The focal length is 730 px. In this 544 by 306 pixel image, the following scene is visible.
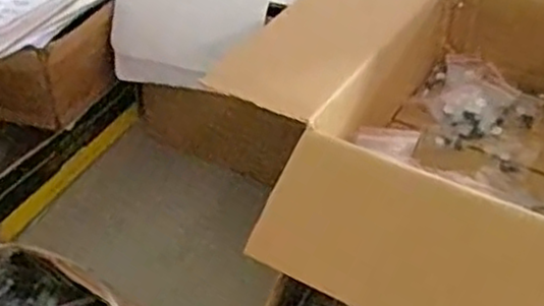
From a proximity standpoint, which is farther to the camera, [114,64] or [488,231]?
[114,64]

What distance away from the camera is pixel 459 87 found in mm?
847

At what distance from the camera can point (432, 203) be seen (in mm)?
626

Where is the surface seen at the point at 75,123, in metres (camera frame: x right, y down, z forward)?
(-0.247, -0.037, 0.902)

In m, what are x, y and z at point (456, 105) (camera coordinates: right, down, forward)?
(0.202, -0.053, 0.834)

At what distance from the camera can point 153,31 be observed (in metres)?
0.870

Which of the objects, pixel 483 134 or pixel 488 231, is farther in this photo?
pixel 483 134

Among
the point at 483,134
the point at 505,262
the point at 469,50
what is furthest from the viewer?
the point at 469,50

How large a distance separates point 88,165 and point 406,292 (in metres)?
0.507

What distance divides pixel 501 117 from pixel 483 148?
2.01 inches

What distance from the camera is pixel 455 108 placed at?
83.4cm

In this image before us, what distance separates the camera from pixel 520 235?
61.1 centimetres

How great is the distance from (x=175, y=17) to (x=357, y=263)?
1.263 feet

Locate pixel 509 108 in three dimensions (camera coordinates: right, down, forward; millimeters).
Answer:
(255, -49, 825)

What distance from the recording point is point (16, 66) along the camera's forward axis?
2.613 ft

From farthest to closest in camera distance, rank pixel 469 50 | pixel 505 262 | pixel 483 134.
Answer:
1. pixel 469 50
2. pixel 483 134
3. pixel 505 262

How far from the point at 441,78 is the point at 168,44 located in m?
0.321

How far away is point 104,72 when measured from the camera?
2.977 ft

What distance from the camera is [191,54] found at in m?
0.848

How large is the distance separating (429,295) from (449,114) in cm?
27.0

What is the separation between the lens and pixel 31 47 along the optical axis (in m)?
0.805

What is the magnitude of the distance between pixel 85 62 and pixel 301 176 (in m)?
0.375
